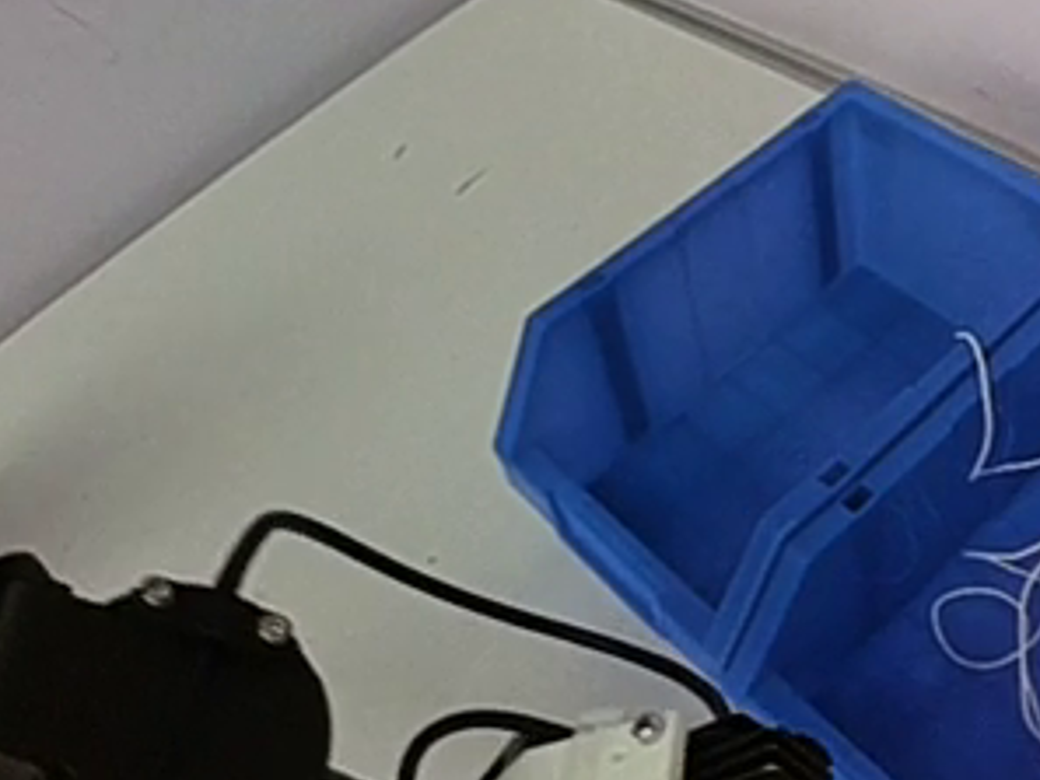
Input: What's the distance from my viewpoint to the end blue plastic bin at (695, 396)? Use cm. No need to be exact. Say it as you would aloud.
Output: Fifty-eight centimetres.
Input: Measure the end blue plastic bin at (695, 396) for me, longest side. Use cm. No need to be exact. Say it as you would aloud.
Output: Twenty-five centimetres.
